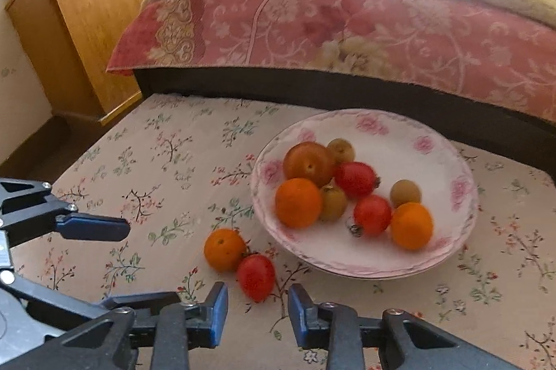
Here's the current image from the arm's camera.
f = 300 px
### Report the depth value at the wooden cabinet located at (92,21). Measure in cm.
58.2 cm.

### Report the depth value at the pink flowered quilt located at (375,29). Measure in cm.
24.2 cm.

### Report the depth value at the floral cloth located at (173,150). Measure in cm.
33.6 cm.

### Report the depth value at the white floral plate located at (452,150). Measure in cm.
21.4 cm.

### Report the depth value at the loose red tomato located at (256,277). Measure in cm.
19.5 cm.

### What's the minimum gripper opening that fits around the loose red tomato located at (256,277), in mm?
26 mm.

